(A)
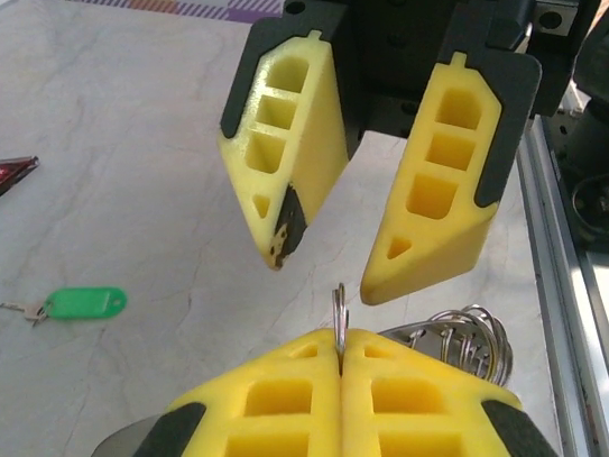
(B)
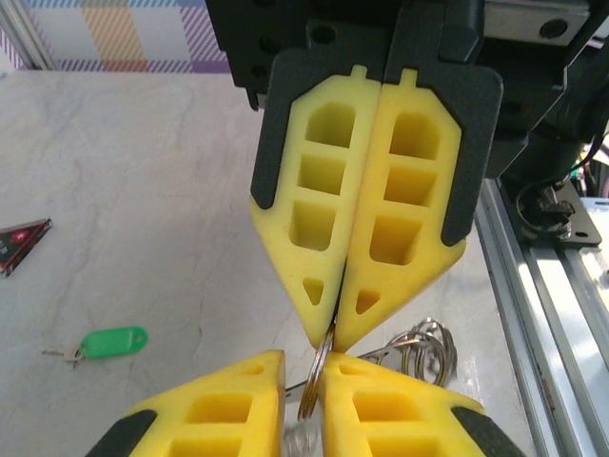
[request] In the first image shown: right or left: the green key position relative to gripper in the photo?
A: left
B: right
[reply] A
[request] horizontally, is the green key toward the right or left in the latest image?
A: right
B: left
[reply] B
